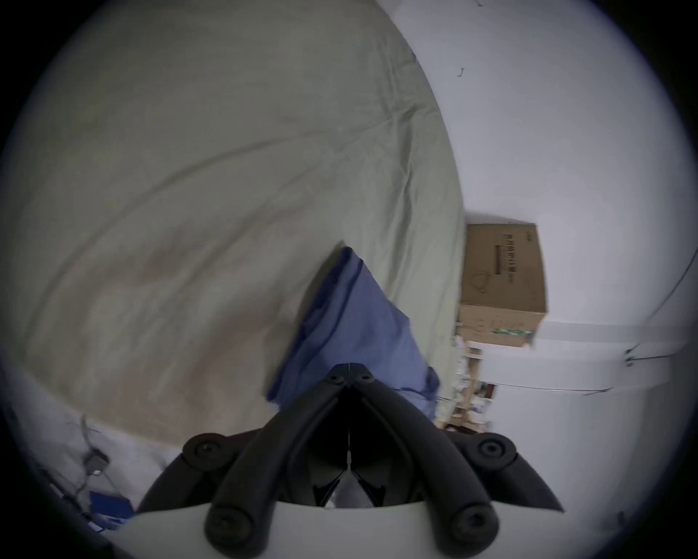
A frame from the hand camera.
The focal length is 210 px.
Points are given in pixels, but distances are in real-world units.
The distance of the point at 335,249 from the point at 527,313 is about 42 inches.
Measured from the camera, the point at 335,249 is 7 inches away.
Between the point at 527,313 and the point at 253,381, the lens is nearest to the point at 253,381.
